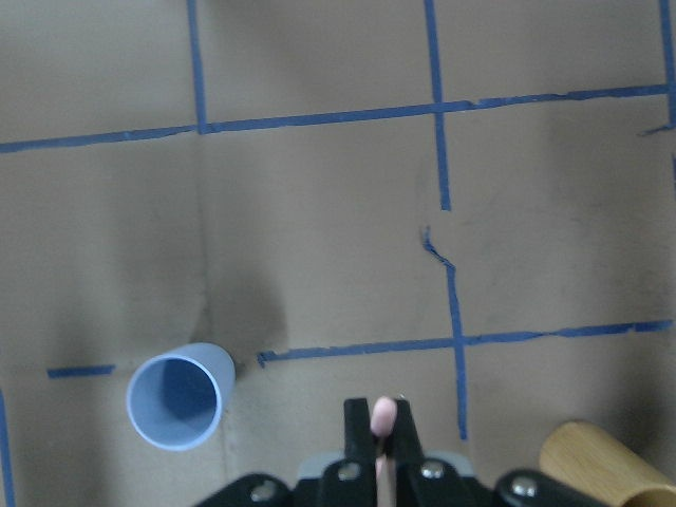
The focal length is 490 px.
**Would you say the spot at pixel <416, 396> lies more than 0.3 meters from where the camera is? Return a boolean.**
True

